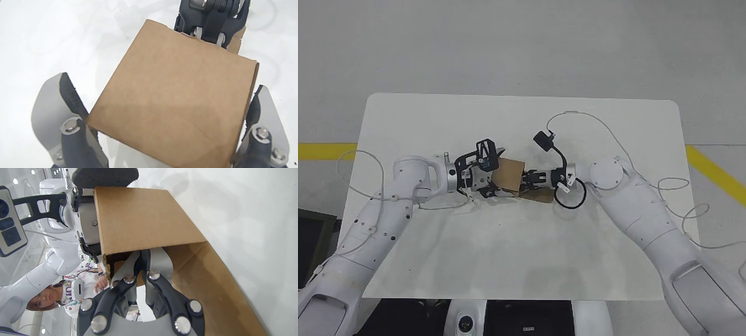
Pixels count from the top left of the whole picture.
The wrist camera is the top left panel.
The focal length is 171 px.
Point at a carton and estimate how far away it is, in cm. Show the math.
Pixel: (173, 104)
Endpoints: (112, 74), (242, 125)
Apparent span = √((242 - 112)² + (125 - 74)²) = 140 px
Real span ≈ 8.0 cm
Distance = focal length × real span / apparent span = 171 × 8.0 / 140 = 9.8 cm
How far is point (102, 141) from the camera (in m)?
0.162
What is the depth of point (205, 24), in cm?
11.3
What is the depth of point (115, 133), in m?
0.087
